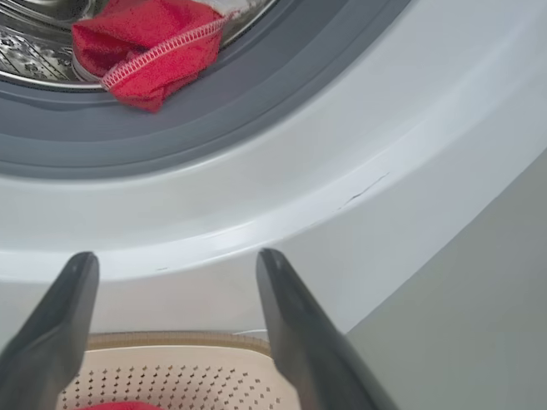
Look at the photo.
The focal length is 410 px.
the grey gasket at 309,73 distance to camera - 237 millimeters.
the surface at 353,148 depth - 282 millimeters.
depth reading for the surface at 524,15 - 234 millimeters.
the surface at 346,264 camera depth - 369 millimeters.
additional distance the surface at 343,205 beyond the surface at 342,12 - 87 millimeters.
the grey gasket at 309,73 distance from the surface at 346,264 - 186 millimeters.
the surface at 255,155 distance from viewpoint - 271 millimeters.
